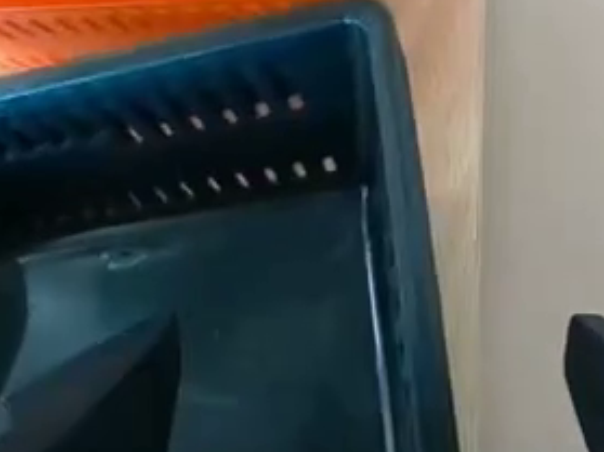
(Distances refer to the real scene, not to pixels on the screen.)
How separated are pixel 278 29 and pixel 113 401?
7.3 cm

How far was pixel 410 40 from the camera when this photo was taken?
0.614 feet

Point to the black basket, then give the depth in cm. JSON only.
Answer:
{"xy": [46, 344], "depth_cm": 18.7}

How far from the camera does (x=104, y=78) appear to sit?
13.3 centimetres

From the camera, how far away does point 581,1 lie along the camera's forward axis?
0.736 feet

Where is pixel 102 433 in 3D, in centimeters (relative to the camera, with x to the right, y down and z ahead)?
(-2.2, 2.3, 7.7)

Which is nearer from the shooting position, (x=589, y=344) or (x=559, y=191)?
(x=589, y=344)

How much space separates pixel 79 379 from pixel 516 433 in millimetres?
152

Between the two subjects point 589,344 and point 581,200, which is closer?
point 589,344

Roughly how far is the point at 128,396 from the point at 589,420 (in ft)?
0.207

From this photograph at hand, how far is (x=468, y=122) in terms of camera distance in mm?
177

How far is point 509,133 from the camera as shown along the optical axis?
22.1 cm

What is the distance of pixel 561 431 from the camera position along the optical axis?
19.5 cm

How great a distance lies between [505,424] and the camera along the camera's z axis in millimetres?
200

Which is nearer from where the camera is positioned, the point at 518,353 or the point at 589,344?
the point at 589,344

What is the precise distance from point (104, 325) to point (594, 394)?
127 mm

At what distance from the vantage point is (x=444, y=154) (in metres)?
0.177

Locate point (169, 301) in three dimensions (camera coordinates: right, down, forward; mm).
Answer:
(-34, 19, 180)
